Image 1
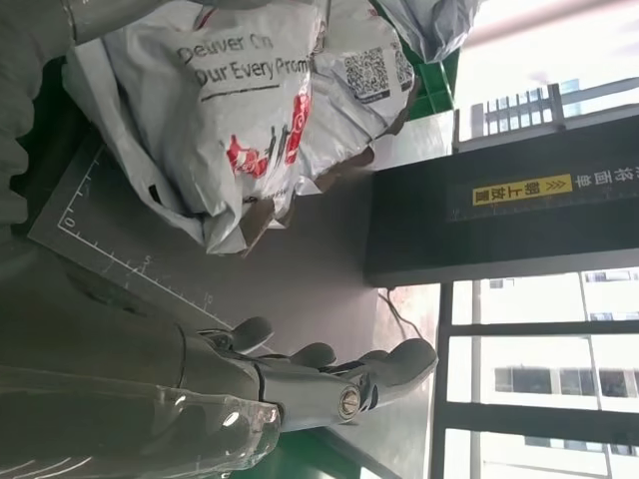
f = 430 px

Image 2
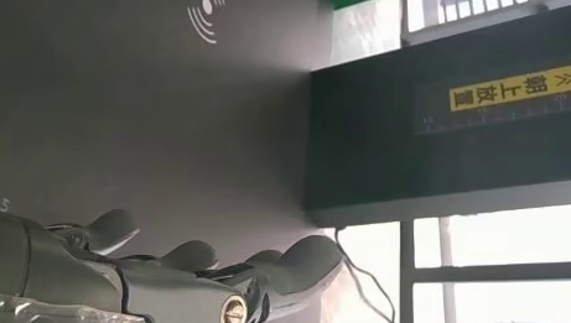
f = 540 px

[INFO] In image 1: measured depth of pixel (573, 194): 15.6in.
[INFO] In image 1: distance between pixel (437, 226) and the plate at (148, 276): 12.1in.
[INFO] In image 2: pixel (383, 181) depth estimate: 16.5in.
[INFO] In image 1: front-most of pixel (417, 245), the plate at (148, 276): The plate at (148, 276).
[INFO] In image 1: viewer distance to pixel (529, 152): 17.4in.
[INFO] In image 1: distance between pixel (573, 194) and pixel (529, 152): 2.7in.
